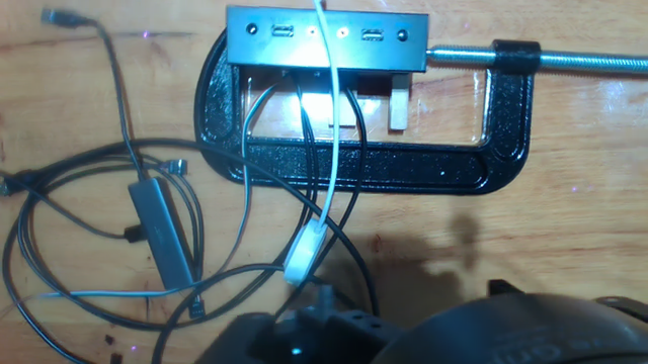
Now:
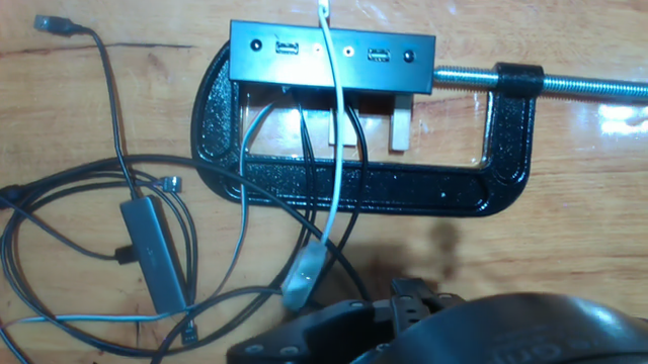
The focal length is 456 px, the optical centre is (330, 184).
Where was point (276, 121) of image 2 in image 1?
[277, 104]
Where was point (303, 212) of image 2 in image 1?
[304, 192]
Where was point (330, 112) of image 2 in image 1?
[329, 94]
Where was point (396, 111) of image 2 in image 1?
[394, 91]
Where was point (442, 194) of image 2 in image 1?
[442, 172]
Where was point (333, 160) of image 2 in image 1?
[332, 140]
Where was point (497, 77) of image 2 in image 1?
[494, 54]
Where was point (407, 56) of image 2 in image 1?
[401, 35]
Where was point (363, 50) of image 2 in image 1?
[358, 30]
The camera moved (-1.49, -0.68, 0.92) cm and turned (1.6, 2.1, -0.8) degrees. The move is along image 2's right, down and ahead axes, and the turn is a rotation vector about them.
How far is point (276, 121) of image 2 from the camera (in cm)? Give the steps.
In image 1: (277, 104)
Lens distortion: small
Without the rotation = (277, 104) rotated by (-1.6, -2.1, 0.8) degrees = (261, 116)
Shift in x = 261 - 276 = -15 px
Pixels from centre = 261 - 330 = -69 px
Depth = (focal length · move right - pixels from centre · move ahead) / shift = (456 · (-1.49) - (-69) · 0.92) / (-15) = (-679.44 - (-63.48)) / (-15) = -615.96 / (-15) = 41.1 cm
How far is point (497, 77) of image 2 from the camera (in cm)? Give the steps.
In image 1: (494, 54)
Lens distortion: small
Without the rotation = (494, 54) rotated by (-1.6, -2.1, 0.8) degrees = (476, 71)
Shift in x = 476 - 497 = -21 px
Pixels from centre = 476 - 330 = 146 px
Depth = (focal length · move right - pixels from centre · move ahead) / shift = (456 · (-1.49) - 146 · 0.92) / (-21) = (-679.44 - 134.32) / (-21) = -813.76 / (-21) = 38.8 cm
